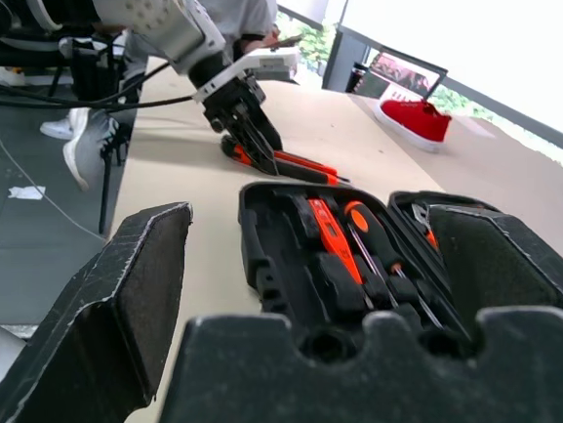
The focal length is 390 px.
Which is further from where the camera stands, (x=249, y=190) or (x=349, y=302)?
(x=249, y=190)

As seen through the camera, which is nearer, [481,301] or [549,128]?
[481,301]

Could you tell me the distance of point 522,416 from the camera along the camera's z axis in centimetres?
4.0

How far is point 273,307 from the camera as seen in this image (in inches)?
9.16

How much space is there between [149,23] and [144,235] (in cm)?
32.4

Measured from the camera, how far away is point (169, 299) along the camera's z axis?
0.082m

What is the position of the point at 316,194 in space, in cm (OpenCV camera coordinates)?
(3.3, -1.6, 36.0)

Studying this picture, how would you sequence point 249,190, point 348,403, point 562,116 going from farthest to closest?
point 562,116
point 249,190
point 348,403

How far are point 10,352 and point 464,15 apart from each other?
45.44 inches

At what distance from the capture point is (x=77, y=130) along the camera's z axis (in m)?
0.934

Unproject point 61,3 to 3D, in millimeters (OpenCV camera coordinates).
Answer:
(-175, -166, 303)

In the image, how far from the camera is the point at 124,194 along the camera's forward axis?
32.6 centimetres

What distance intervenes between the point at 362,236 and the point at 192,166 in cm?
18.4

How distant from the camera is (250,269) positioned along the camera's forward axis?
26.5 cm

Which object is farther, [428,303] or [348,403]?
[428,303]

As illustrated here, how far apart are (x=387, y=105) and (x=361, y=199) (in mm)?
357

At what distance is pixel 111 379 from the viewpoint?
0.205 feet

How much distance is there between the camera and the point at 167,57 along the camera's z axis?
14.40 inches

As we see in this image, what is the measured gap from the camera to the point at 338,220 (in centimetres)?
34.4

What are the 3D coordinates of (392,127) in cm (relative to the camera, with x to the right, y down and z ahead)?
(19.8, -14.9, 67.5)

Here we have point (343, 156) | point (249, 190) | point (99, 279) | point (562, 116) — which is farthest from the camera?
point (562, 116)

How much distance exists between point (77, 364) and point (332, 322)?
0.701ft

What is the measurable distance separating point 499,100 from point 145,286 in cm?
103.0
